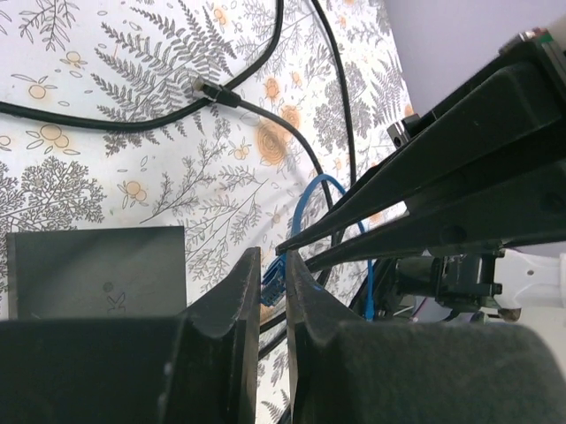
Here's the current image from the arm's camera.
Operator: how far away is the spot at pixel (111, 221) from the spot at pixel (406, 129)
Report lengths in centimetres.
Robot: 19.4 cm.
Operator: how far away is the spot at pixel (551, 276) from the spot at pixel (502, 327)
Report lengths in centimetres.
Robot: 45.4 cm.
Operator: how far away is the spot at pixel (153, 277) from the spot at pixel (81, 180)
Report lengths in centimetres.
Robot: 7.8 cm.
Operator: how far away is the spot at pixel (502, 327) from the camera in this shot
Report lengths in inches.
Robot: 1.3 in.
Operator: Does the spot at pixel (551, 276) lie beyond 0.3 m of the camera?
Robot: Yep.
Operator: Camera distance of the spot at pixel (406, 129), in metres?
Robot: 0.136 m.
